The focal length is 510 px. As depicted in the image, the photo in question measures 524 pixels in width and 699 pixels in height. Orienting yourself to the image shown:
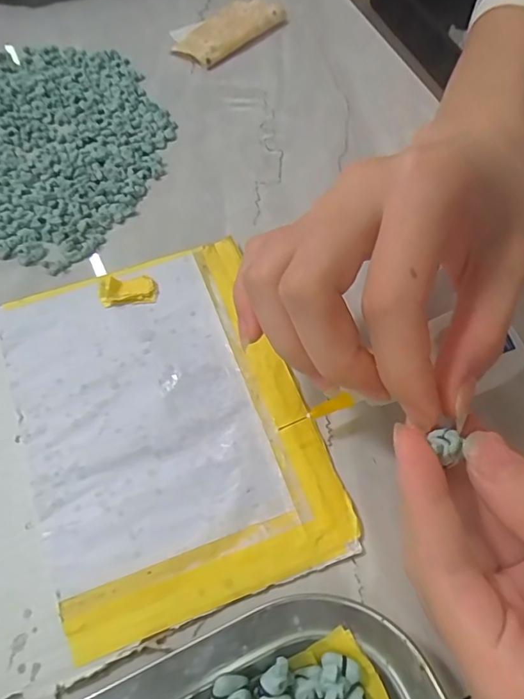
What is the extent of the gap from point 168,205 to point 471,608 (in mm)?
227

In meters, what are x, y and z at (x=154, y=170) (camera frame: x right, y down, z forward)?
(-0.055, -0.091, 0.280)

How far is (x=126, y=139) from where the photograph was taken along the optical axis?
288mm

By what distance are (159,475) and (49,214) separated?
0.482 feet

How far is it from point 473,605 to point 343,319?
0.275 ft

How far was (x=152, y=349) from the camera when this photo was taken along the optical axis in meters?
0.220

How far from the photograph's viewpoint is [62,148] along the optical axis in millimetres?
289

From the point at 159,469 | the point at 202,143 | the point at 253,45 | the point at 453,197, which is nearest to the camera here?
the point at 453,197

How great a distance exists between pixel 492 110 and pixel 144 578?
0.730 ft

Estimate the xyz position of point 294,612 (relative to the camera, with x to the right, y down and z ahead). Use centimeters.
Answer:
(1.0, 8.4, 15.6)

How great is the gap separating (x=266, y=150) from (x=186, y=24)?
12.6 centimetres

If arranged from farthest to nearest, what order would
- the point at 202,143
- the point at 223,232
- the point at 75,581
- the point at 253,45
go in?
the point at 253,45 → the point at 202,143 → the point at 223,232 → the point at 75,581

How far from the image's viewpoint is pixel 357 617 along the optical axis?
0.152 m

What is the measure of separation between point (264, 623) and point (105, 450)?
8.9cm

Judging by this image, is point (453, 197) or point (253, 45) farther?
point (253, 45)

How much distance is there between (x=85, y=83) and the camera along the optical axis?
316mm

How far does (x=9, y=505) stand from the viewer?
0.189m

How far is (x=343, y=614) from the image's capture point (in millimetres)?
153

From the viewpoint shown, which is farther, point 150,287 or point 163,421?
point 150,287

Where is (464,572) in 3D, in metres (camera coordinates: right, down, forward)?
(0.053, 0.059, 0.127)

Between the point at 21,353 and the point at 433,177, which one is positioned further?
the point at 21,353

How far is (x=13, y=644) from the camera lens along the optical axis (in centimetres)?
16.5

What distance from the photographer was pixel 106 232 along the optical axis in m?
0.260
